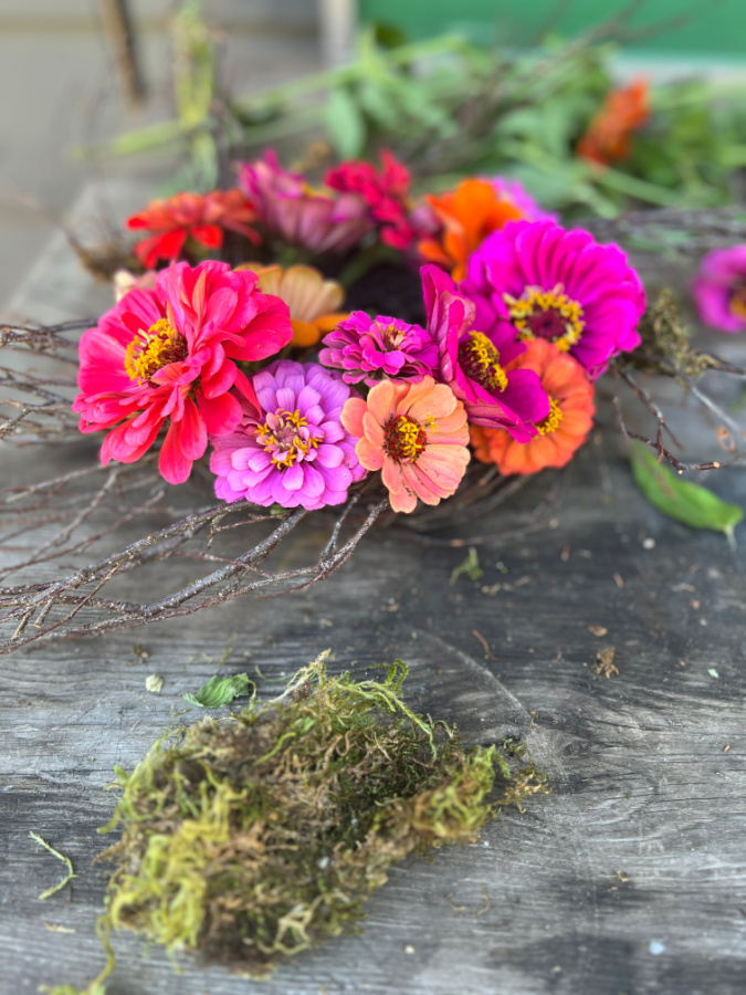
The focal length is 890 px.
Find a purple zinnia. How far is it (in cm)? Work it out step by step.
Pixel: (556, 290)
Edges: (472, 257), (636, 323)
Apparent size = sqrt((636 - 472)^2 + (323 - 257)^2) = 177 px
Actual size: about 9.5 cm
Depth = focal length * actual size / apparent size = 890 * 9.5 / 177 = 47.8 cm
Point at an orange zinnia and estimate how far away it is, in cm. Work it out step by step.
Pixel: (556, 421)
Edges: (506, 475), (576, 359)
Apparent size = sqrt((576 - 506)^2 + (475 - 359)^2) = 135 px
Actual size: about 7.1 cm
Depth = focal length * actual size / apparent size = 890 * 7.1 / 135 = 46.8 cm
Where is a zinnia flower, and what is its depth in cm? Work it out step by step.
Pixel: (175, 363)
Edges: (102, 458), (254, 274)
Apparent size = sqrt((254 - 102)^2 + (458 - 274)^2) = 239 px
Actual size: about 11.2 cm
Depth = focal length * actual size / apparent size = 890 * 11.2 / 239 = 41.7 cm
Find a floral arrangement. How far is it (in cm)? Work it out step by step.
Pixel: (365, 364)
Edges: (82, 364), (639, 320)
Apparent size = sqrt((639 - 82)^2 + (364 - 320)^2) = 559 px
Actual size: about 27.7 cm
Depth = focal length * actual size / apparent size = 890 * 27.7 / 559 = 44.1 cm
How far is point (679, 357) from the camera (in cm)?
48.7
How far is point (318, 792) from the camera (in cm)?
39.3
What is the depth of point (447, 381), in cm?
42.5
